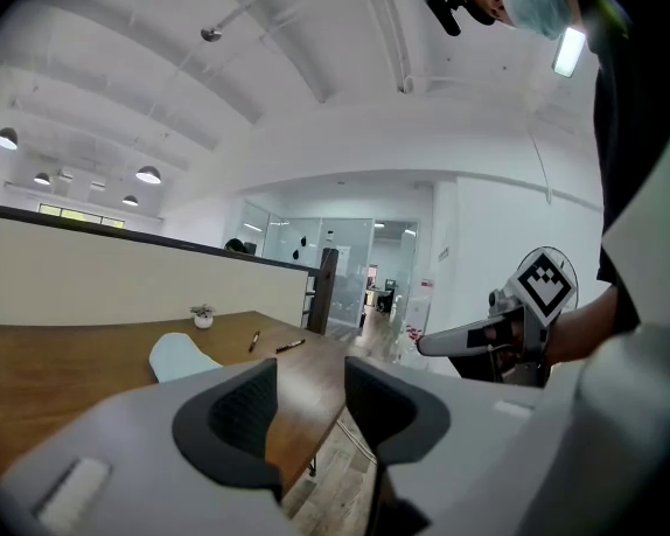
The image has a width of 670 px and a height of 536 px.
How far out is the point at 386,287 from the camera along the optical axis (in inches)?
164.95

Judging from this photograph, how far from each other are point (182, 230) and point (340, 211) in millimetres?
3854

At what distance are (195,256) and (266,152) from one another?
9.064ft

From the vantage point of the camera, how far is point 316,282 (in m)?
1.70

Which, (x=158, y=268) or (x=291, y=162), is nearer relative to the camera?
(x=158, y=268)

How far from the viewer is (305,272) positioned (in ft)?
4.21

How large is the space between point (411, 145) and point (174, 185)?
5.61 metres

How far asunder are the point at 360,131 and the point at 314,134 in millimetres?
678

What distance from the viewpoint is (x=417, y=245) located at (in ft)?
10.71

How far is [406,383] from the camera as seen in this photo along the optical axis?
0.235 ft

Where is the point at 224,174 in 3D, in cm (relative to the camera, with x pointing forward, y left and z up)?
(282.5, 212.1, 187.1)

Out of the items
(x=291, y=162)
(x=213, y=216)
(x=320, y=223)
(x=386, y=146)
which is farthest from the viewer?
(x=320, y=223)

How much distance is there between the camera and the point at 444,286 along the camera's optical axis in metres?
1.78

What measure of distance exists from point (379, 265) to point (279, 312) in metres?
3.50

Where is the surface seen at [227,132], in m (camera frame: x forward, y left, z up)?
(2.770, 2.202, 2.920)

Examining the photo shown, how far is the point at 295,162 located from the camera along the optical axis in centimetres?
221.6

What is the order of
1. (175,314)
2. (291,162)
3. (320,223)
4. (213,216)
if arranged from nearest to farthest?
(175,314) → (291,162) → (213,216) → (320,223)

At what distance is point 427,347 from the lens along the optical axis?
0.607 feet

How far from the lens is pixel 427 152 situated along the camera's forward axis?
1.58 meters

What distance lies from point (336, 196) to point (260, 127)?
2.13m

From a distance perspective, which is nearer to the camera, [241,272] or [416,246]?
[241,272]

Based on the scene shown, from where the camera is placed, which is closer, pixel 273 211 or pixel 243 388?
pixel 243 388

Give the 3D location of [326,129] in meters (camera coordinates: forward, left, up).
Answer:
(2.100, 0.081, 1.952)
